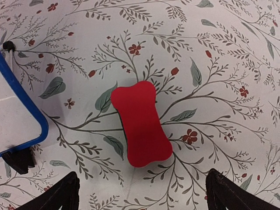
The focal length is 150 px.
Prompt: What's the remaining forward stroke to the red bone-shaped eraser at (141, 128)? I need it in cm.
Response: 4 cm.

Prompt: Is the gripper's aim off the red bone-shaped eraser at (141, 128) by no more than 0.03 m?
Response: Yes

